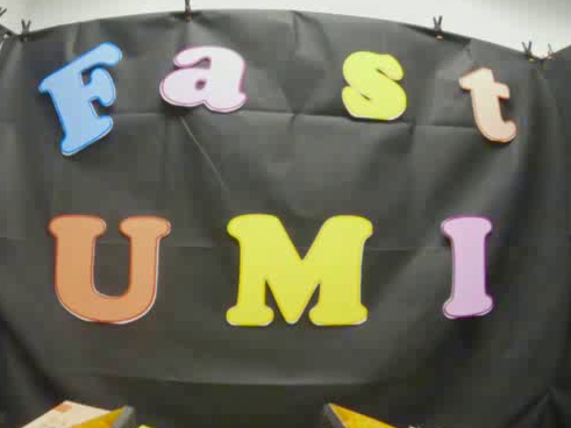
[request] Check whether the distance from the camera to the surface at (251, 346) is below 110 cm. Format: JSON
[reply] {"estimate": true}
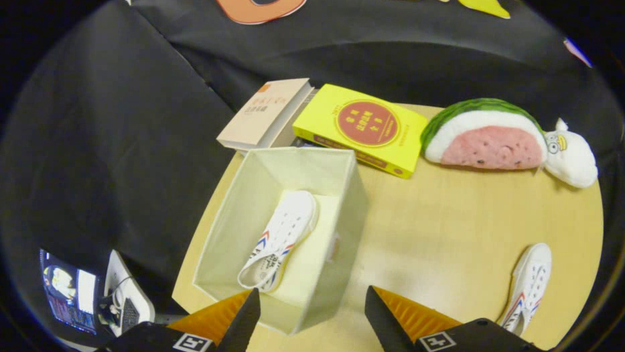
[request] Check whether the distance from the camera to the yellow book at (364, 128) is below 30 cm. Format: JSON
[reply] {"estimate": false}
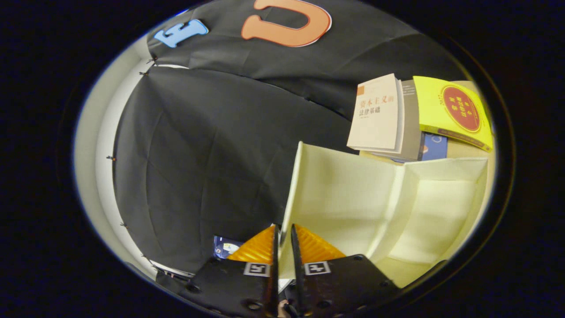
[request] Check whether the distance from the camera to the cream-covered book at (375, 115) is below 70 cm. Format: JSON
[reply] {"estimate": true}
